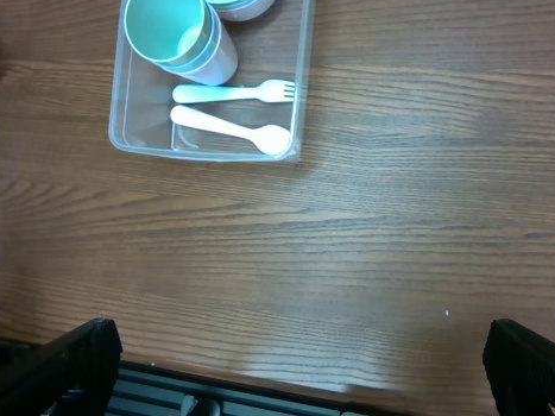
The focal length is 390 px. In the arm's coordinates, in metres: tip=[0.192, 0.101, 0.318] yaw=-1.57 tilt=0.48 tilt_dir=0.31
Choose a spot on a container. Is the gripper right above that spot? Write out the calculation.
Container: pixel (271, 39)
Where the gripper would land: (345, 242)
Gap right in the image ≈ -0.086 m
Gap up in the image ≈ 0.232 m
Image right, in the arm's axes = (cos(yaw), sin(yaw)) = (cos(-1.57), sin(-1.57)) = (0.001, -1.000)
Image up, in the arm's axes = (-sin(yaw), cos(yaw)) = (1.000, 0.001)
Move = gap right × image right + gap up × image up = -0.086 × (0.001, -1.000) + 0.232 × (1.000, 0.001) = (0.232, 0.086) m
Goal = tip + move = (0.192, 0.101) + (0.232, 0.086) = (0.424, 0.187) m
Distance to move = √(0.232² + 0.086²) = 0.247 m
Lined up (within 0.02 m)? 0.247 ≥ 0.02, so no
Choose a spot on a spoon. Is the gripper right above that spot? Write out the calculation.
Spoon: pixel (269, 137)
Where the gripper would land: (345, 242)
Gap right in the image ≈ -0.084 m
Gap up in the image ≈ 0.115 m
Image right, in the arm's axes = (cos(yaw), sin(yaw)) = (cos(-1.57), sin(-1.57)) = (0.001, -1.000)
Image up, in the arm's axes = (-sin(yaw), cos(yaw)) = (1.000, 0.001)
Move = gap right × image right + gap up × image up = -0.084 × (0.001, -1.000) + 0.115 × (1.000, 0.001) = (0.115, 0.084) m
Goal = tip + move = (0.192, 0.101) + (0.115, 0.084) = (0.307, 0.185) m
Distance to move = √(0.115² + 0.084²) = 0.142 m
Lined up (within 0.02 m)? 0.142 ≥ 0.02, so no
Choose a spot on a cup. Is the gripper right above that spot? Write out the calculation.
Cup: pixel (176, 35)
Where the gripper would land: (345, 242)
Gap right in the image ≈ -0.167 m
Gap up in the image ≈ 0.209 m
Image right, in the arm's axes = (cos(yaw), sin(yaw)) = (cos(-1.57), sin(-1.57)) = (0.001, -1.000)
Image up, in the arm's axes = (-sin(yaw), cos(yaw)) = (1.000, 0.001)
Move = gap right × image right + gap up × image up = -0.167 × (0.001, -1.000) + 0.209 × (1.000, 0.001) = (0.209, 0.167) m
Goal = tip + move = (0.192, 0.101) + (0.209, 0.167) = (0.401, 0.268) m
Distance to move = √(0.209² + 0.167²) = 0.268 m
Lined up (within 0.02 m)? 0.268 ≥ 0.02, so no
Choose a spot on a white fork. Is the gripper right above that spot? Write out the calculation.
White fork: pixel (273, 90)
Where the gripper would land: (345, 242)
Gap right in the image ≈ -0.079 m
Gap up in the image ≈ 0.166 m
Image right, in the arm's axes = (cos(yaw), sin(yaw)) = (cos(-1.57), sin(-1.57)) = (0.001, -1.000)
Image up, in the arm's axes = (-sin(yaw), cos(yaw)) = (1.000, 0.001)
Move = gap right × image right + gap up × image up = -0.079 × (0.001, -1.000) + 0.166 × (1.000, 0.001) = (0.166, 0.079) m
Goal = tip + move = (0.192, 0.101) + (0.166, 0.079) = (0.358, 0.180) m
Distance to move = √(0.166² + 0.079²) = 0.184 m
Lined up (within 0.02 m)? 0.184 ≥ 0.02, so no
